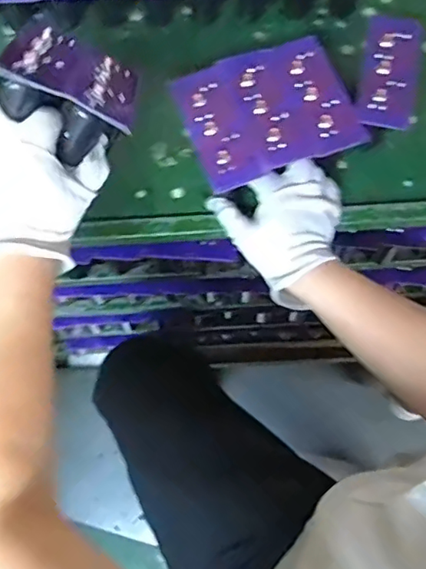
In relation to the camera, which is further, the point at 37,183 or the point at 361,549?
the point at 37,183

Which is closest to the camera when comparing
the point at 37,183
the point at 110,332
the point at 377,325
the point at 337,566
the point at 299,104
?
the point at 337,566

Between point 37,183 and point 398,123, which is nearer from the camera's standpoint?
point 37,183

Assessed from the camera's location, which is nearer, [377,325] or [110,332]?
[377,325]

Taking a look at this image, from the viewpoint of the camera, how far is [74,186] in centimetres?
44.6

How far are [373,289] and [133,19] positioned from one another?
0.43 m

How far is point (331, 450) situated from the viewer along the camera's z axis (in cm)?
116.6

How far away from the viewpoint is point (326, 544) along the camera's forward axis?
0.31m

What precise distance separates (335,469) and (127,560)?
1.491ft

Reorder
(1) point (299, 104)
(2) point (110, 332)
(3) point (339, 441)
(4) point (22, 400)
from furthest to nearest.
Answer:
(3) point (339, 441) → (2) point (110, 332) → (1) point (299, 104) → (4) point (22, 400)

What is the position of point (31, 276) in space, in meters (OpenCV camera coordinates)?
(-0.130, -0.006, 0.406)

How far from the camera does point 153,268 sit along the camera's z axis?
2.231 ft

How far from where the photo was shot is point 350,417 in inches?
43.88

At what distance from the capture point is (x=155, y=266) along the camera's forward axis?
0.68 meters

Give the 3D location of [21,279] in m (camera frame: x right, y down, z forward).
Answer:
(-0.135, -0.004, 0.399)

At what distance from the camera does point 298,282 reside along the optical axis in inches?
20.82

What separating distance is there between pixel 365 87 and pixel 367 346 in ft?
0.87

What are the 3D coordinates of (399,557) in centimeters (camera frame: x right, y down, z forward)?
(9.4, 13.8, 28.9)

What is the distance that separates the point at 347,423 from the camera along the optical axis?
112.5cm

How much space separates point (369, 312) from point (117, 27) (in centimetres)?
45.1

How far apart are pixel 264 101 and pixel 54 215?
25.3 centimetres

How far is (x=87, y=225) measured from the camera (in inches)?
22.56

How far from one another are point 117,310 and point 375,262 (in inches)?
14.28
